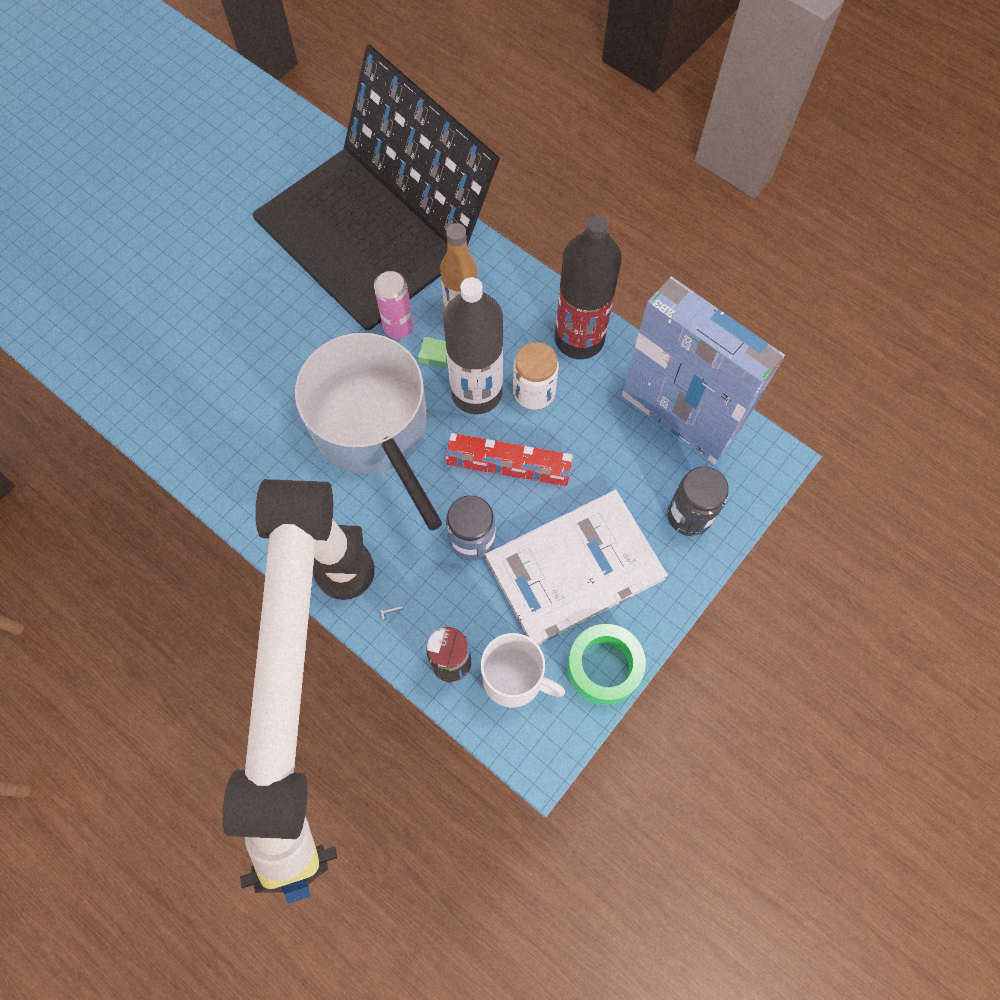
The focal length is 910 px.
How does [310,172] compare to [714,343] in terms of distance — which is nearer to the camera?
[714,343]

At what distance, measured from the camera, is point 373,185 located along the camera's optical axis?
1.689 metres

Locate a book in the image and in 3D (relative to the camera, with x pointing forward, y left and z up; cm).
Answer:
[575, 567], at (141.8, -11.7, -10.5)

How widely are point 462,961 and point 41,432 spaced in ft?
5.447

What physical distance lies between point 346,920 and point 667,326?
144.9cm

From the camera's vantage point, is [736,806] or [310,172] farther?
[736,806]

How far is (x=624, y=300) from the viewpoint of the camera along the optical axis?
2.513m

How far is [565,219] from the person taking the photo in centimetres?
260.8

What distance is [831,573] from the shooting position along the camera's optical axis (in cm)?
223.9

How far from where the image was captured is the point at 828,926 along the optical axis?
1.962 m

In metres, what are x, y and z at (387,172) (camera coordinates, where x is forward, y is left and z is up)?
(1.667, 0.205, 0.598)

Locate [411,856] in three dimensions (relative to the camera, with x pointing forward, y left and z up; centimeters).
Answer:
(201.1, 19.5, -78.5)

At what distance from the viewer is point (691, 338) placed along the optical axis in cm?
127.3

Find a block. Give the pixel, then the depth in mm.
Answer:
[433, 352], 1555 mm

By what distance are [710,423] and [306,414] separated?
644mm

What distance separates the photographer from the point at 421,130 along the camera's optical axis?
5.144ft

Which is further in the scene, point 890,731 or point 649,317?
point 890,731

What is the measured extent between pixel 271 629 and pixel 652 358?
0.703m

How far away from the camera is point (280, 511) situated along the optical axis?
1058mm
